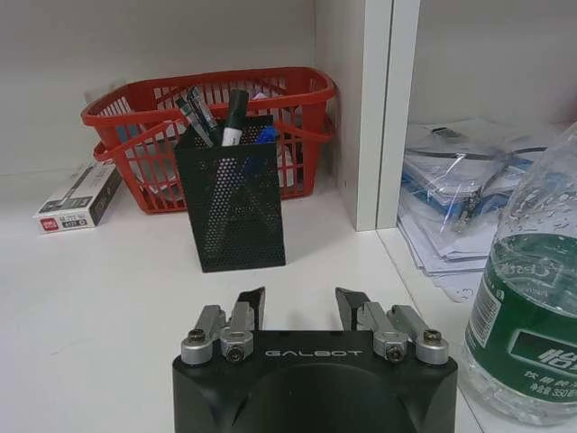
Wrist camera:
What distance separates the green label at x=532, y=334 from the spot at pixel x=446, y=246 in cm? Tell me briefly.
Answer: Somewhere around 13.8 centimetres.
Quick one: depth of the spot at pixel x=79, y=248 in cm? Answer in a sentence.
Answer: It's 34.3 centimetres away.
what is distance of the spot at pixel x=524, y=262 to the camera
I need it in cm. Tell me briefly.
Answer: 14.3 centimetres from the camera.
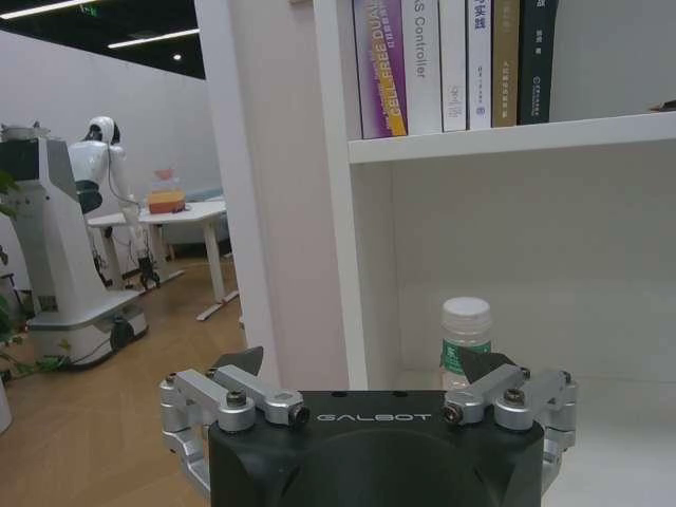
What distance separates the white wall at x=117, y=100 from the spot at pixel x=47, y=207 in cm? Tell me briefly.
Answer: Somewhere around 222.7 centimetres.
Quick one: depth of the small white table at x=160, y=221 in cm? Answer in a sentence.
Answer: It's 275.9 centimetres away.
what is distance of the spot at pixel x=24, y=29 to the camera
I need it in cm. Tell me briefly.
Answer: 498.1 centimetres from the camera.
